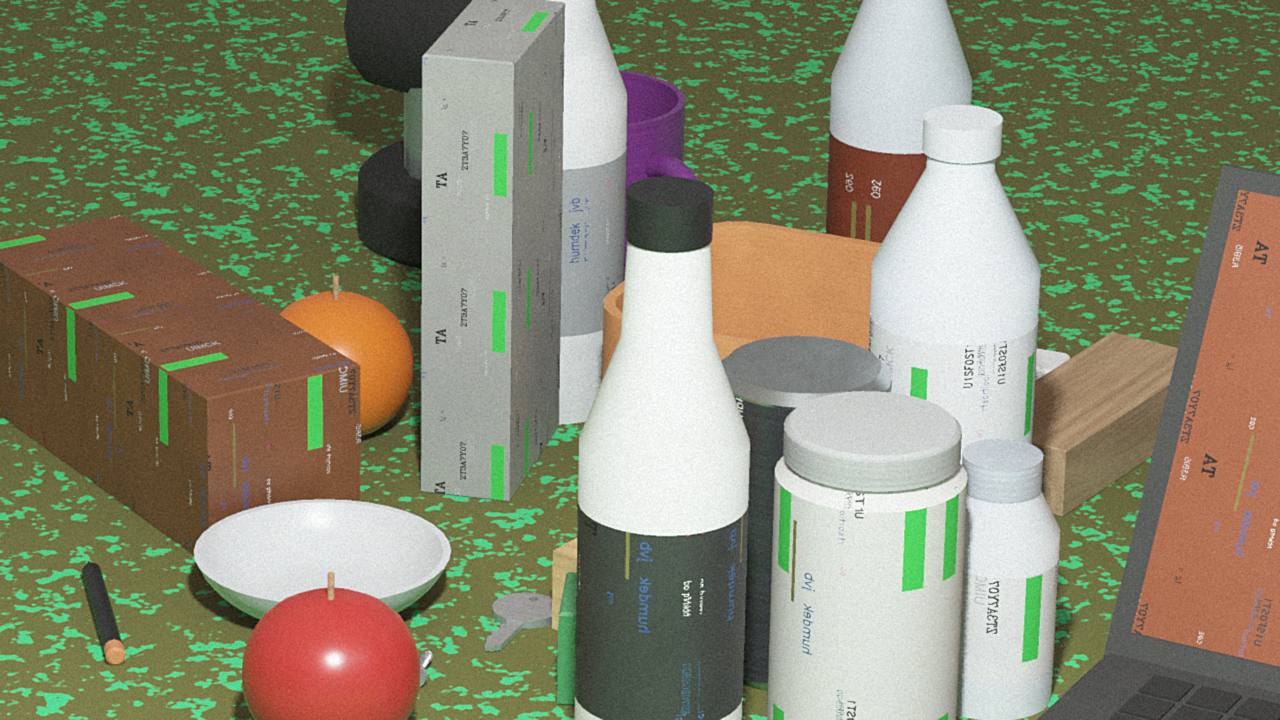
Query: Give me the range from the camera to the box at x=169, y=380.
[a] 379 cm
[b] 196 cm
[c] 731 cm
[d] 102 cm
Result: b
Query: How much farther off is the surface at x=299, y=96 than the pen at x=103, y=614?
[a] 40 cm
[b] 60 cm
Result: b
Query: What's the as-the-crow-flies distance from the key at x=518, y=616 to the jar at x=867, y=561?
[a] 20 cm
[b] 13 cm
Result: a
Query: Please report the distance between the lens and the key at x=518, y=616.
[a] 192 cm
[b] 125 cm
[c] 294 cm
[d] 451 cm
Result: a
Query: What's the camera's distance to the jar at x=867, y=561?
[a] 81 cm
[b] 176 cm
Result: b
Query: distance from camera to the surface at x=1074, y=245?
[a] 232 cm
[b] 490 cm
Result: a
Query: How far away from the viewer does the surface at x=387, y=461 sit?
[a] 371 cm
[b] 207 cm
[c] 64 cm
[d] 115 cm
Result: b
Query: How far back from the lens is the surface at x=801, y=332?
[a] 1793 cm
[b] 212 cm
[c] 880 cm
[d] 432 cm
Result: b
